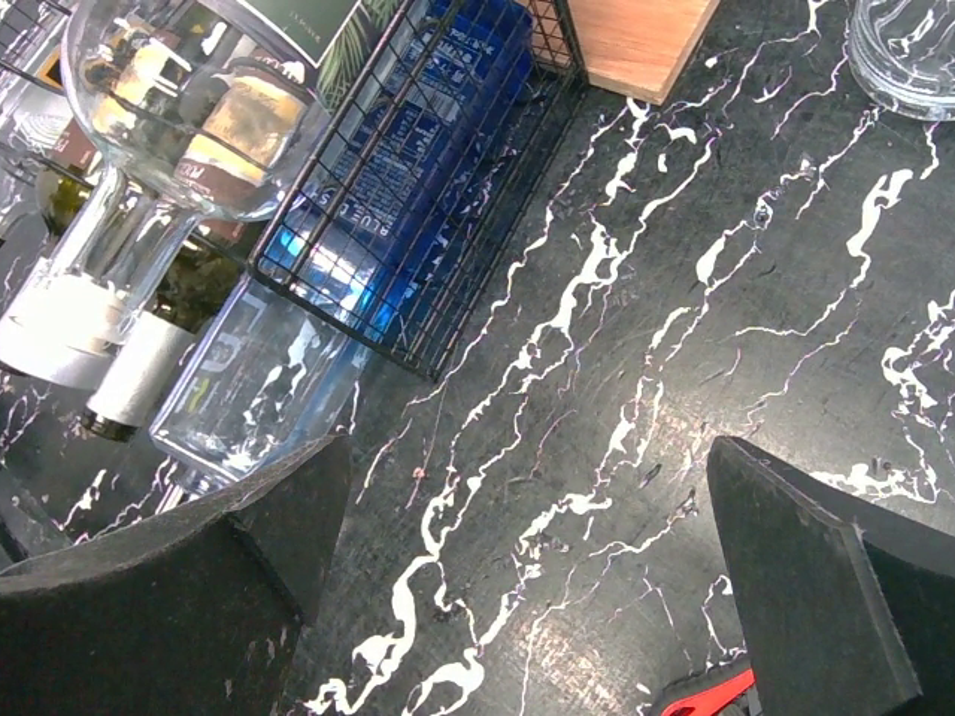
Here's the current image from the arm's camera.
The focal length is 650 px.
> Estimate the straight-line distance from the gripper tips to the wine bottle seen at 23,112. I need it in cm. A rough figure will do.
43 cm
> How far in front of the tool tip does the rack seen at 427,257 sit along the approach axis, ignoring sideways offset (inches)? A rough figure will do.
8 in
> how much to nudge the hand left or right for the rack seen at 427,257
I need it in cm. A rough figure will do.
left by 6 cm
